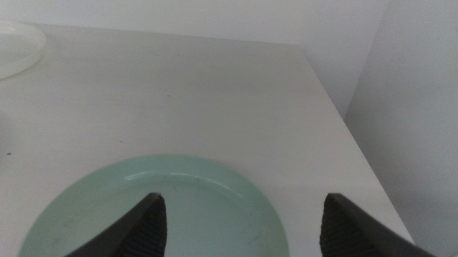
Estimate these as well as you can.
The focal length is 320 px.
Q: Q: lateral offset of the pale mint green bowl at (225, 224) from the end effector's fingertips.
A: 10 mm left.
Q: Which way, up or down in the wrist camera picture, should the jaws move so they point straight at the pale mint green bowl at (225, 224)?
A: Down.
Q: Teleop check — nudging the hand 300 mm forward, would it still be short of the pale mint green bowl at (225, 224)?
A: No.
